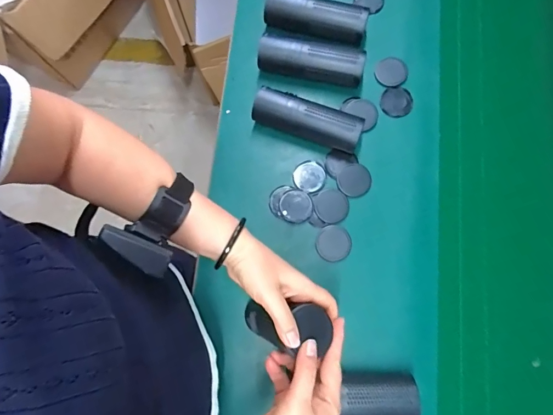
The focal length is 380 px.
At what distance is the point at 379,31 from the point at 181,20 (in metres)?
1.296

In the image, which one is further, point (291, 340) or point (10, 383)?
point (291, 340)

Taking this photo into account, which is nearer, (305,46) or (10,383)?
(10,383)

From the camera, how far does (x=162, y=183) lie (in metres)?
0.362

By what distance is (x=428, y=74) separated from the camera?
61.5cm

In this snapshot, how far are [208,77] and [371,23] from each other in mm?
599

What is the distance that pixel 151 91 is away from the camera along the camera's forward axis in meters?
1.423

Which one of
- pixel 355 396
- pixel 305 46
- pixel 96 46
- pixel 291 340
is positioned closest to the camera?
pixel 291 340

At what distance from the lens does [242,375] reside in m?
0.544

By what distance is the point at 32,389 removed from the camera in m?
0.166

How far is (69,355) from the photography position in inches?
7.21

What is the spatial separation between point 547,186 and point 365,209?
305mm

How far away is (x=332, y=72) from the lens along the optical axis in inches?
22.64

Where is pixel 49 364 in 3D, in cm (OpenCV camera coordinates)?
(-10.2, 7.0, 17.4)

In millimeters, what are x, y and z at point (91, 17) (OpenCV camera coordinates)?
(-586, -603, 1174)

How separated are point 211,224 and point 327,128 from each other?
0.253 m

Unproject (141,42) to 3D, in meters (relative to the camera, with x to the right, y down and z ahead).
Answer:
(-0.525, -0.643, 1.448)

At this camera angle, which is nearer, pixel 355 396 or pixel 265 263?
pixel 265 263

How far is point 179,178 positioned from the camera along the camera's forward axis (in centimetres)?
38.0

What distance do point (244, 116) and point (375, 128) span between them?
0.208 m

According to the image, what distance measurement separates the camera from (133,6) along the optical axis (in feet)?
4.554

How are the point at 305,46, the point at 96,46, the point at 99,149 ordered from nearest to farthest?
the point at 99,149 < the point at 305,46 < the point at 96,46

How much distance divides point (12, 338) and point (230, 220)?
245 millimetres
